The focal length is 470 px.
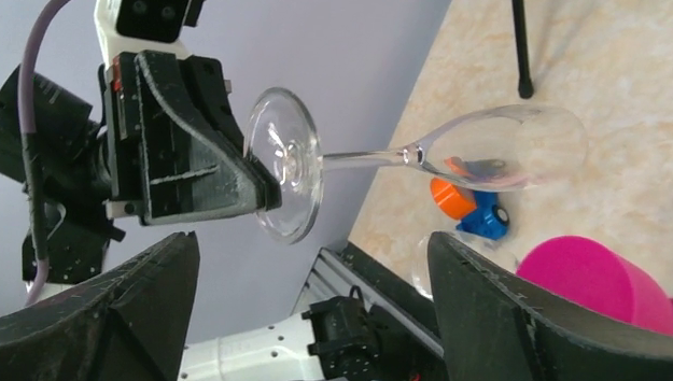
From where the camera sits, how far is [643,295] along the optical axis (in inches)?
10.63

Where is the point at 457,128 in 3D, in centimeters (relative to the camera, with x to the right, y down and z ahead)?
(6.6, -3.4, 25.6)

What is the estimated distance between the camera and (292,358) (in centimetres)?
50.9

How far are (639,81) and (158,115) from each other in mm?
471

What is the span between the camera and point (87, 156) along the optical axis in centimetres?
32.5

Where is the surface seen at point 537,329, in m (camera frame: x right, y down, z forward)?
(0.033, 0.023, 0.078)

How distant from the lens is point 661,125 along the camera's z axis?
17.59 inches

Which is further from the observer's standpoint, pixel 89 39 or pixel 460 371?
pixel 89 39

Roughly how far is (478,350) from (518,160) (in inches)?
6.97

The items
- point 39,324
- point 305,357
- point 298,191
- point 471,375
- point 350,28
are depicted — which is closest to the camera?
point 39,324

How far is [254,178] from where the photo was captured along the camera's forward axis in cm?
21.6

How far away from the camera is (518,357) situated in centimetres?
8.3

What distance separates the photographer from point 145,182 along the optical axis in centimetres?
25.6

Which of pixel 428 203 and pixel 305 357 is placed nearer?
pixel 305 357

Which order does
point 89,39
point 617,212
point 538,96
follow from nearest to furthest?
point 617,212, point 538,96, point 89,39

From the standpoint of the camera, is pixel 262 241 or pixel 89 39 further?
pixel 262 241

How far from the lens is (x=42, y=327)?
0.240 ft

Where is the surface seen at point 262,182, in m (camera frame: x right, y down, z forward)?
(-0.035, -0.004, 0.217)

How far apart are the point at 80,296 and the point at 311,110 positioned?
730 millimetres

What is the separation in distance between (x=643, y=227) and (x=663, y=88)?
141mm

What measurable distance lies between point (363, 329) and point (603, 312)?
288mm

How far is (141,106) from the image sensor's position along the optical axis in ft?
0.840

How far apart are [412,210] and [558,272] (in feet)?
1.292
